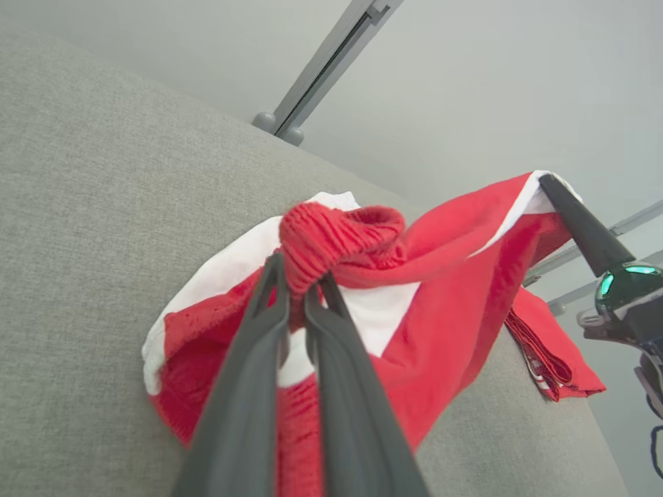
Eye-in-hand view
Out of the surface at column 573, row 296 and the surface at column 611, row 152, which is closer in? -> the surface at column 611, row 152
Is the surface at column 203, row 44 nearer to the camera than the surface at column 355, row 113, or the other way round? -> the surface at column 203, row 44
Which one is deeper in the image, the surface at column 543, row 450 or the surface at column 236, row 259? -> the surface at column 543, row 450
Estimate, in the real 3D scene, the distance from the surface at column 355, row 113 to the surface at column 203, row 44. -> 0.307 m
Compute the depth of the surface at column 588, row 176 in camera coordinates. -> 0.935 m
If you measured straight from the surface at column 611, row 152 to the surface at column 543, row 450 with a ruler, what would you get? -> 0.814 m
